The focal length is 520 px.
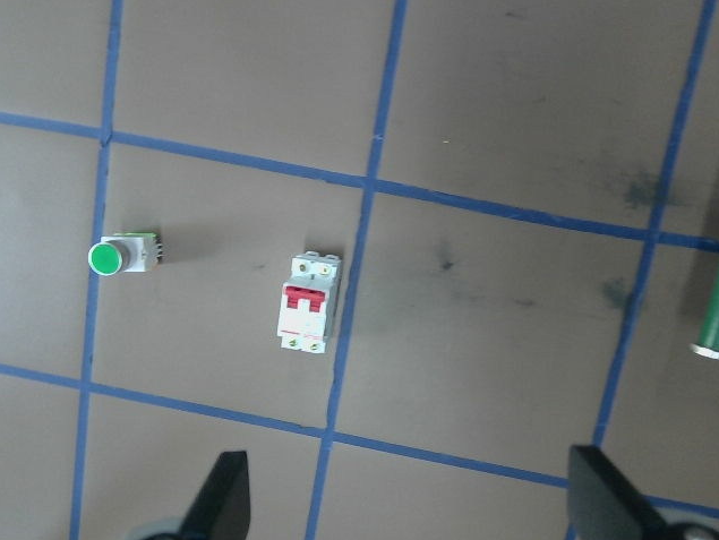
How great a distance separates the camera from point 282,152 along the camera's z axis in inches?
17.97

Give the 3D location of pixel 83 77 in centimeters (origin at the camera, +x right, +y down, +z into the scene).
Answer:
(-24.3, -16.9, 46.1)

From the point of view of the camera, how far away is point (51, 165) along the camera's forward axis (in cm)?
47.6

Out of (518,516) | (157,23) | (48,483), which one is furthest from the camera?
(48,483)

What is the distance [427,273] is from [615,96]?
8.35 inches

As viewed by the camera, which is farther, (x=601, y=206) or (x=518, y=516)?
(x=518, y=516)

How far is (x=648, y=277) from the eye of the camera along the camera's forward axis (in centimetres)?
44.7

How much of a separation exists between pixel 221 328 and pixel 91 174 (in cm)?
18.1

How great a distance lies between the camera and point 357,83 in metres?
0.442

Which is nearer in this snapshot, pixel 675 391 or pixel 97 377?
pixel 675 391

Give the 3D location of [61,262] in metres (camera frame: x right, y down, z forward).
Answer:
(-0.278, -0.007, 0.491)

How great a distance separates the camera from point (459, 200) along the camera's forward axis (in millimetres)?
450

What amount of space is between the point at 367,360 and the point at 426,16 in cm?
30.0

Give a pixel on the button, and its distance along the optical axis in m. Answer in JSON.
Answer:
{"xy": [104, 258], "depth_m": 0.421}

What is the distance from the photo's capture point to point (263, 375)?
1.614 ft

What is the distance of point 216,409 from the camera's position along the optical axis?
0.502 metres

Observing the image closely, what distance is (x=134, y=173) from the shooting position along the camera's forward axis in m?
0.471

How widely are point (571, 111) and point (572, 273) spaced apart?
13.6 cm

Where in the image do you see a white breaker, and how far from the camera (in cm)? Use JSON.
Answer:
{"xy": [308, 301], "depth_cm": 41.0}
